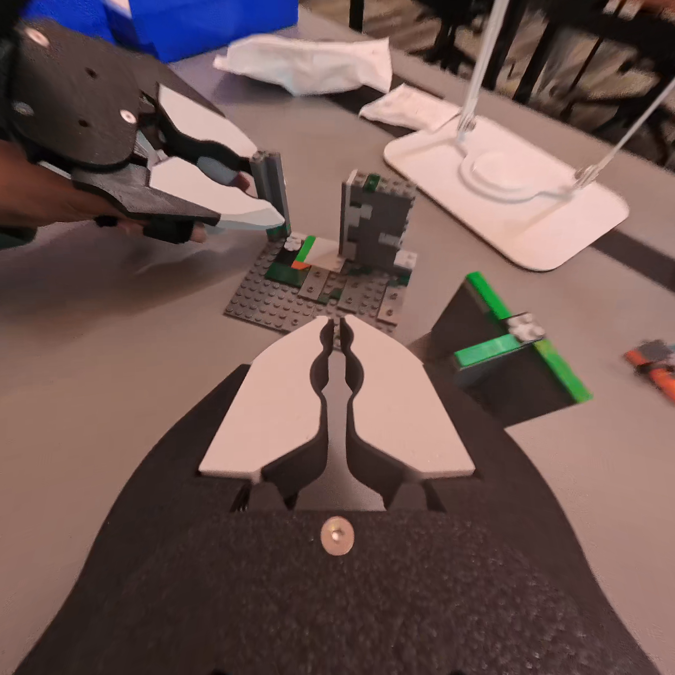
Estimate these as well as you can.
Question: is the camera less than 0.3 m away from the surface at column 624, row 546
Answer: Yes

Question: Which one is closer to the lens, the surface at column 458, row 372 or the surface at column 613, row 15, in this image?
Answer: The surface at column 458, row 372

Question: is the surface at column 518, row 207 further away than 0.19 m from cam
Answer: Yes

Question: What's the z-distance of the surface at column 544, row 196 from the camera?
Answer: 0.295 m

